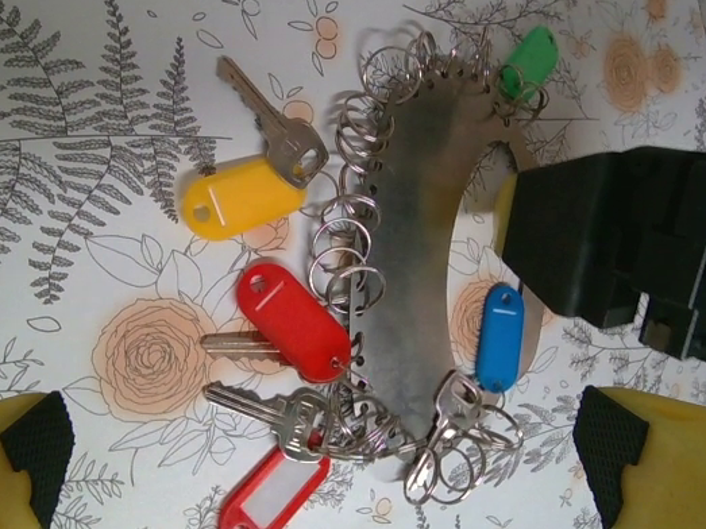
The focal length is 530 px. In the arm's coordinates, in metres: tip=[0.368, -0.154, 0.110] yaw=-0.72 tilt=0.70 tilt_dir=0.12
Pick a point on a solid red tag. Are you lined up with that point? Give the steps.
Solid red tag: pixel (292, 319)
Where the gripper would land if lowered straight down: (181, 338)
Error right in the picture ≈ 0.035 m
Error up in the picture ≈ 0.005 m
Picture right, in the arm's axes = (cos(yaw), sin(yaw)) = (cos(-0.72), sin(-0.72)) = (0.752, -0.659)
Picture up, in the arm's axes = (-sin(yaw), cos(yaw)) = (0.659, 0.752)
Move = error right × picture right + error up × picture up = 0.035 × (0.752, -0.659) + 0.005 × (0.659, 0.752) = (0.030, -0.019) m
Goal = tip + move = (0.368, -0.154) + (0.030, -0.019) = (0.398, -0.173) m
Length of the move = √(0.030² + (-0.019)²) = 0.036 m
Lined up (within 0.02 m)? 0.036 ≥ 0.02, so no
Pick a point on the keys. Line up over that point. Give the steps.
Keys: pixel (281, 417)
Where the gripper would land if lowered straight down: (181, 338)
Error right in the picture ≈ 0.038 m
Error up in the picture ≈ -0.032 m
Picture right, in the arm's axes = (cos(yaw), sin(yaw)) = (cos(-0.72), sin(-0.72)) = (0.752, -0.659)
Picture up, in the arm's axes = (-sin(yaw), cos(yaw)) = (0.659, 0.752)
Move = error right × picture right + error up × picture up = 0.038 × (0.752, -0.659) + (-0.032) × (0.659, 0.752) = (0.007, -0.049) m
Goal = tip + move = (0.368, -0.154) + (0.007, -0.049) = (0.375, -0.203) m
Length of the move = √(0.007² + (-0.049)²) = 0.049 m
Lined up before the move (within 0.02 m)? 0.049 ≥ 0.02, so no
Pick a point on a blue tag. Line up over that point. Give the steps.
Blue tag: pixel (500, 336)
Where the gripper would land if lowered straight down: (181, 338)
Error right in the picture ≈ 0.146 m
Error up in the picture ≈ -0.012 m
Picture right, in the arm's axes = (cos(yaw), sin(yaw)) = (cos(-0.72), sin(-0.72)) = (0.752, -0.659)
Picture up, in the arm's axes = (-sin(yaw), cos(yaw)) = (0.659, 0.752)
Move = error right × picture right + error up × picture up = 0.146 × (0.752, -0.659) + (-0.012) × (0.659, 0.752) = (0.102, -0.105) m
Goal = tip + move = (0.368, -0.154) + (0.102, -0.105) = (0.470, -0.259) m
Length of the move = √(0.102² + (-0.105)²) = 0.146 m
Lined up before the move (within 0.02 m)? 0.146 ≥ 0.02, so no
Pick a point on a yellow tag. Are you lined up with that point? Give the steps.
Yellow tag: pixel (230, 197)
Where the gripper would land if lowered straight down: (181, 338)
Error right in the picture ≈ 0.014 m
Error up in the picture ≈ 0.047 m
Picture right, in the arm's axes = (cos(yaw), sin(yaw)) = (cos(-0.72), sin(-0.72)) = (0.752, -0.659)
Picture up, in the arm's axes = (-sin(yaw), cos(yaw)) = (0.659, 0.752)
Move = error right × picture right + error up × picture up = 0.014 × (0.752, -0.659) + 0.047 × (0.659, 0.752) = (0.042, 0.026) m
Goal = tip + move = (0.368, -0.154) + (0.042, 0.026) = (0.410, -0.128) m
Length of the move = √(0.042² + 0.026²) = 0.049 m
Lined up (within 0.02 m)? 0.049 ≥ 0.02, so no
